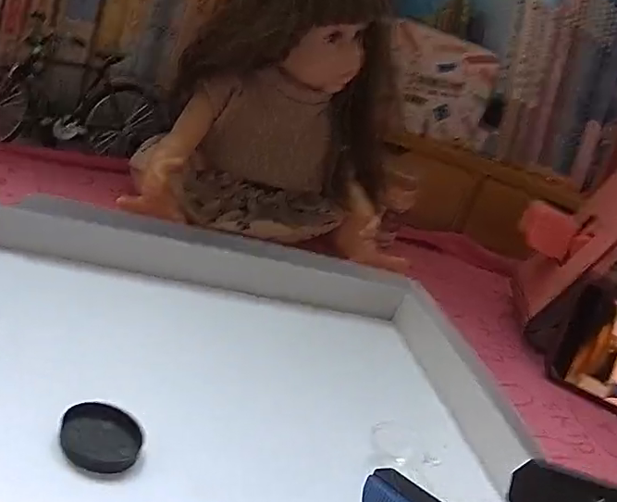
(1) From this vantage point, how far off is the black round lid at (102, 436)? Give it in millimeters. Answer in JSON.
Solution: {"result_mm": 262}
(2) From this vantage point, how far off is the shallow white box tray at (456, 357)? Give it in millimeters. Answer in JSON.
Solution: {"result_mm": 406}
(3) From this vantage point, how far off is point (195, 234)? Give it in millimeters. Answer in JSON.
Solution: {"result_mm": 411}
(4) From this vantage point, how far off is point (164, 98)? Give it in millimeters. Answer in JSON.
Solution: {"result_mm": 562}
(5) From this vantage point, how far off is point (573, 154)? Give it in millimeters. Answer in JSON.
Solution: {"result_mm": 759}
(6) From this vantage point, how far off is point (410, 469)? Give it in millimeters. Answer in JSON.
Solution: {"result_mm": 332}
